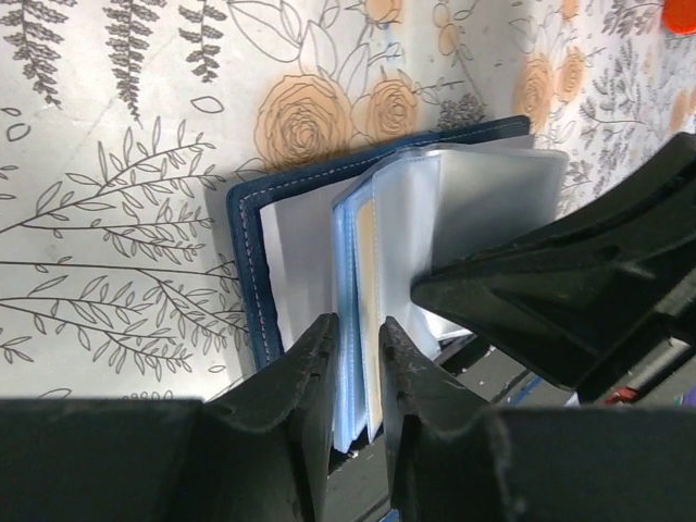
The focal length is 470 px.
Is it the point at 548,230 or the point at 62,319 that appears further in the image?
the point at 548,230

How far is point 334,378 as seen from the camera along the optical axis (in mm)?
137

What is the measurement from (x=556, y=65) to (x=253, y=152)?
7.51 inches

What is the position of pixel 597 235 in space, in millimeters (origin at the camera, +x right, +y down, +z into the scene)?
(96, -10, 177)

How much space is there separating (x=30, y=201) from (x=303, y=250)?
0.259 ft

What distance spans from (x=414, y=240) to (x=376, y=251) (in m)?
0.03

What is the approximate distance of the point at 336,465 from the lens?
215 mm

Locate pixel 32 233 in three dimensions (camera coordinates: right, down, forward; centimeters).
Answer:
(-7.6, -0.7, 11.4)

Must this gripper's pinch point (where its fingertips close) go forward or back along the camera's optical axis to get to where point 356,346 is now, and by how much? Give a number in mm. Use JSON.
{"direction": "forward", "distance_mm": 19}

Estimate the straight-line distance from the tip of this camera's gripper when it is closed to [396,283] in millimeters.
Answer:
42

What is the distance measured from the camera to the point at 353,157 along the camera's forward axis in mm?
167

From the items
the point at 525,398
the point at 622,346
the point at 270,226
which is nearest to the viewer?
the point at 270,226

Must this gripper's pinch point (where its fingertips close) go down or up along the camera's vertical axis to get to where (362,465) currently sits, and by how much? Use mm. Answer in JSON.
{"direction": "down", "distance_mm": 80}

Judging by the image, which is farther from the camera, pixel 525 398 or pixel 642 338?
pixel 525 398

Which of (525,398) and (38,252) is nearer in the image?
(38,252)

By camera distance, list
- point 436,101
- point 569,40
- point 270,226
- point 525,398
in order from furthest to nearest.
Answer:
point 525,398 > point 569,40 > point 436,101 > point 270,226

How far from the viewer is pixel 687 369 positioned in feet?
0.53

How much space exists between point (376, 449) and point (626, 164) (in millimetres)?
291

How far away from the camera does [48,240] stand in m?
0.12

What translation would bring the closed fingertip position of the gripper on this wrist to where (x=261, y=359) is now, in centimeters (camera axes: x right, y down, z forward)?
(-3.3, 1.4, 1.4)

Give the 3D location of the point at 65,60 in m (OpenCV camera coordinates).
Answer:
(-0.065, -0.046, 0.109)

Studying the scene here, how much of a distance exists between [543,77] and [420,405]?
227 millimetres

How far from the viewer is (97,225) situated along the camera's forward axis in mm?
123

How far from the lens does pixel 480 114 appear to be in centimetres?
21.7

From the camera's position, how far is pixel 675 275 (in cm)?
15.5

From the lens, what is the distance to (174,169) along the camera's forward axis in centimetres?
13.2
